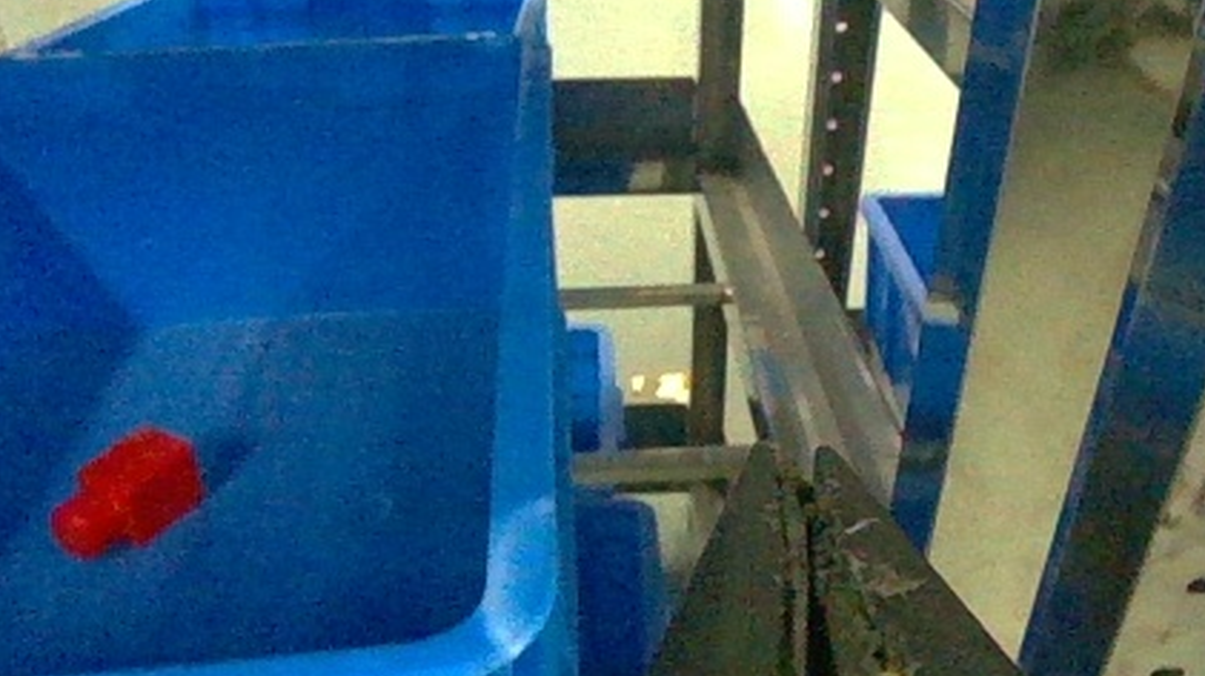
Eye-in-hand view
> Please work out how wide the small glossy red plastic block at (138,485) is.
0.043 m
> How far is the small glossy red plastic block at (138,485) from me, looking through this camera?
0.496 m
